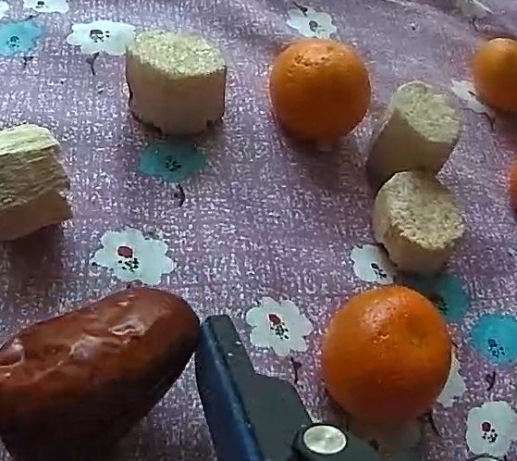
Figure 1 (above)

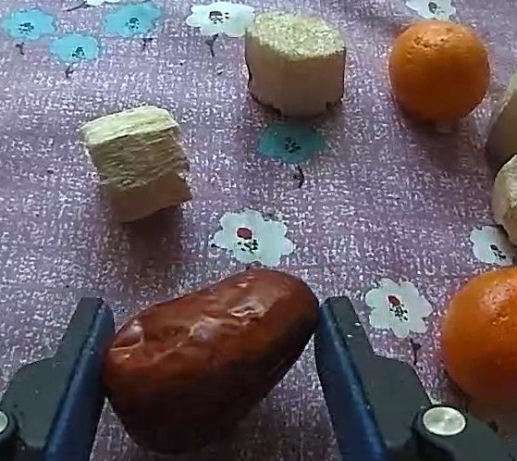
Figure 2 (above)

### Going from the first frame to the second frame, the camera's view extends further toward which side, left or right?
Left

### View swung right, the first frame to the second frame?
No

